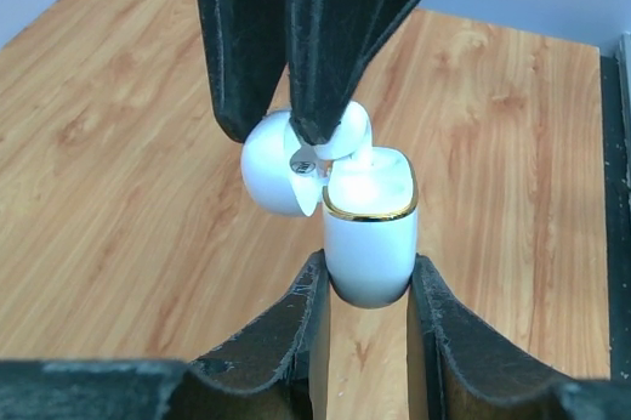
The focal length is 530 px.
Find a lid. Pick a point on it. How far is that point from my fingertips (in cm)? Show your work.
Where the fingertips would meet: at (372, 264), depth ≈ 14.9 cm
Lid: at (283, 166), depth ≈ 11.6 cm
Forward = object depth - fingertip depth = 11.6 - 14.9 = -3.3 cm
Right of the fingertips ≈ -1.9 cm
Down from the fingertips ≈ -2.5 cm
Distance = √(forward² + right² + down²) = √((-3.3)² + (-1.9)² + (-2.5)²) = 4.6 cm
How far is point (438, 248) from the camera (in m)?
0.494
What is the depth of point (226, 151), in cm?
54.3
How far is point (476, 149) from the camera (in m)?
0.576
